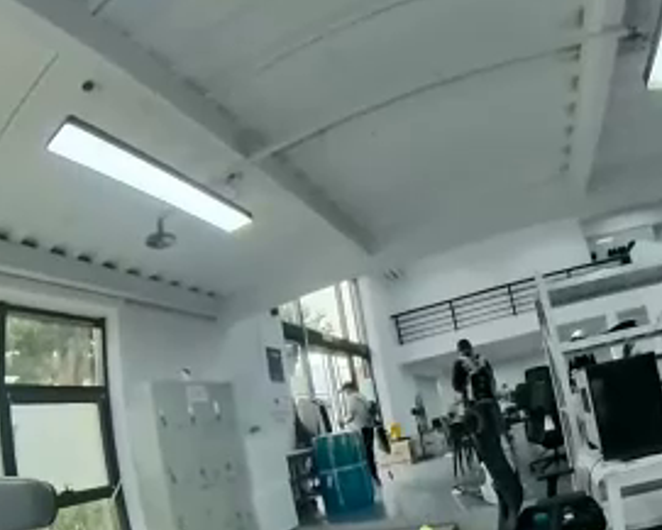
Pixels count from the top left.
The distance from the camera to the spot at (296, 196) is 2.531 m.
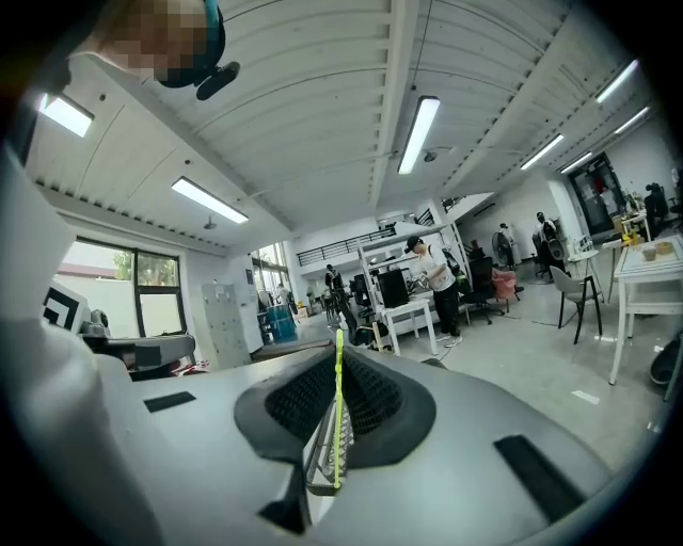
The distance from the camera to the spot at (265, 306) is 4.616 m.
